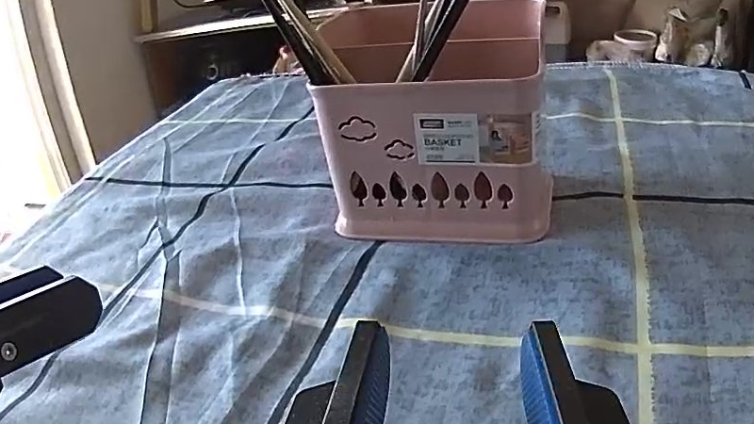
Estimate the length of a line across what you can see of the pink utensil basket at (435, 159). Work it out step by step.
Physical span: about 14.1 cm
Opposite edges: (318, 128), (540, 118)
Span in the image = sqrt((540 - 318)^2 + (128 - 118)^2) = 222 px
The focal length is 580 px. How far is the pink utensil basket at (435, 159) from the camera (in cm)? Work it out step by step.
Depth = focal length * physical span / span in the image = 580 * 14.1 / 222 = 36.8 cm
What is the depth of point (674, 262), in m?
0.328
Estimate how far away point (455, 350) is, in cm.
28.9
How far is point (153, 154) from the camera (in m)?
0.567
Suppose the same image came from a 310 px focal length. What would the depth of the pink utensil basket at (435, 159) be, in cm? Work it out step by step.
Depth = focal length * physical span / span in the image = 310 * 14.1 / 222 = 19.7 cm
